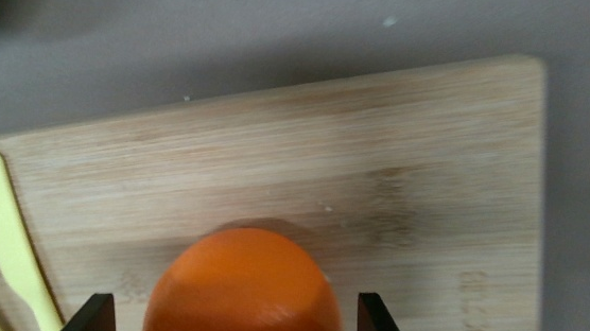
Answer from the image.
Question: Suppose the orange located at (238, 313) slid a tiny bit right within the picture. Would its on-screen distance from the yellow knife located at (16, 248) grow?
Answer: yes

Question: Is it correct to say that the orange located at (238, 313) sits farther from the camera than the yellow knife located at (16, 248)?
Answer: no

